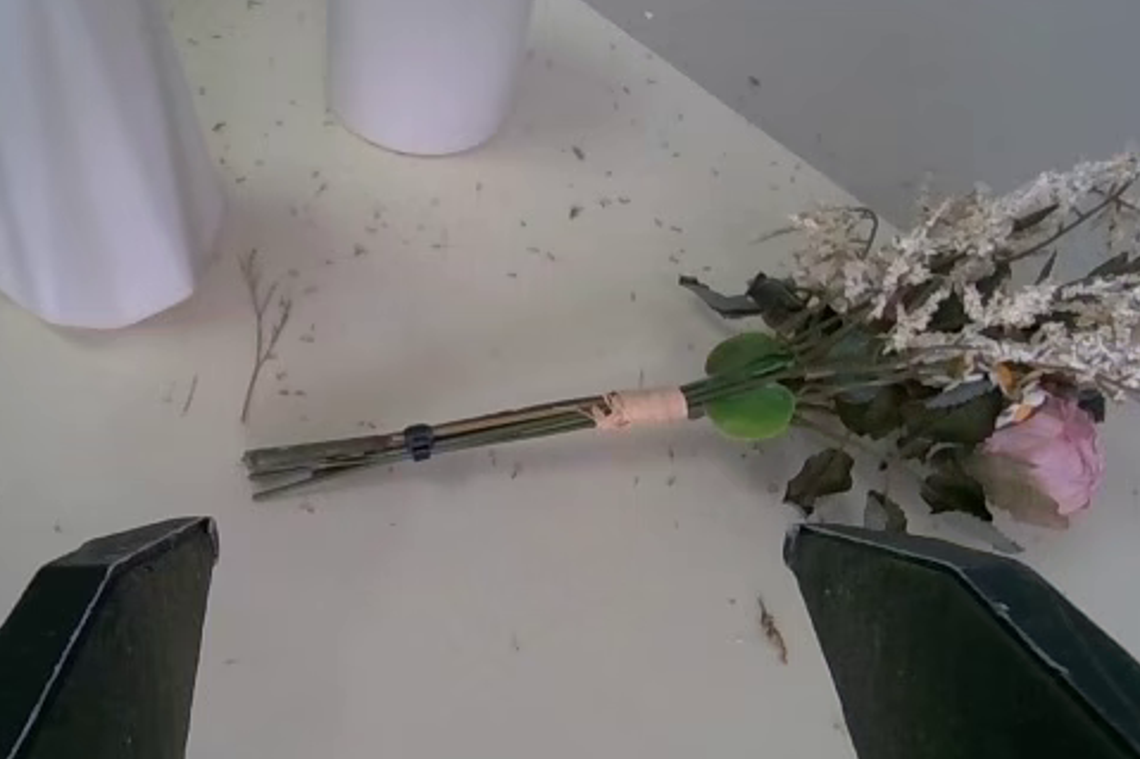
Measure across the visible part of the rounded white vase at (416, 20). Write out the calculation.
Actual size ≈ 7.2 cm
Opposite edges: (329, 20), (527, 20)
Size in pixels = 527 - 329 = 198 px
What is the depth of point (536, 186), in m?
0.370
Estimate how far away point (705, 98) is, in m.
0.419
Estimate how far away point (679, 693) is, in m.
0.264
